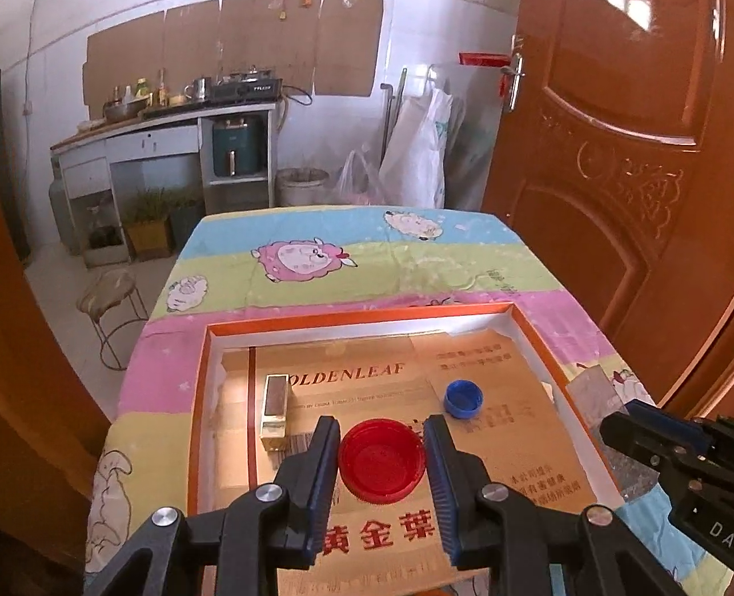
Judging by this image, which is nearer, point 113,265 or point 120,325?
point 120,325

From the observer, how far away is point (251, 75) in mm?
1300

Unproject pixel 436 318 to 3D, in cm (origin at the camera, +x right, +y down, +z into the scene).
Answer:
(6.7, 2.0, 33.5)

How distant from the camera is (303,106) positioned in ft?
5.760

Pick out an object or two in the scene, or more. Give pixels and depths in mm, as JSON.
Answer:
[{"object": "sheep-print tablecloth", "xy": [364, 262], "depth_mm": 449}, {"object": "silvery sheet", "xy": [598, 393], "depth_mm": 159}, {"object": "gold rectangular bottle", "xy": [274, 410], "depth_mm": 234}, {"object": "blue cap", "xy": [462, 399], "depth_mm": 265}, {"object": "stool", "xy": [110, 302], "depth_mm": 939}, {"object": "orange-rimmed shallow box", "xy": [364, 315], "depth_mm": 316}]

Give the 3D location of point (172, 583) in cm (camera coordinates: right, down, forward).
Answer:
(-3.7, 5.0, 4.0)

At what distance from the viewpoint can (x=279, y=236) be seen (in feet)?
1.626

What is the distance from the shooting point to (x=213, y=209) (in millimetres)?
1615

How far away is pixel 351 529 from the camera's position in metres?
0.187

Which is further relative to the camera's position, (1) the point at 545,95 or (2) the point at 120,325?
(2) the point at 120,325

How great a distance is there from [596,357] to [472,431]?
8.12 inches

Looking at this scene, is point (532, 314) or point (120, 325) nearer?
point (532, 314)

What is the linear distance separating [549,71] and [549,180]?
31.2cm

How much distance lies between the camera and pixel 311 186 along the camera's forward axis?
1.702 metres

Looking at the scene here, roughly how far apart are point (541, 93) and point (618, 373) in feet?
2.574

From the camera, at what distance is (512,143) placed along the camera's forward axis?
2.983ft

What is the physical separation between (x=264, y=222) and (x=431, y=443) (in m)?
0.504

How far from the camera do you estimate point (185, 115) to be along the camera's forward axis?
1244 mm
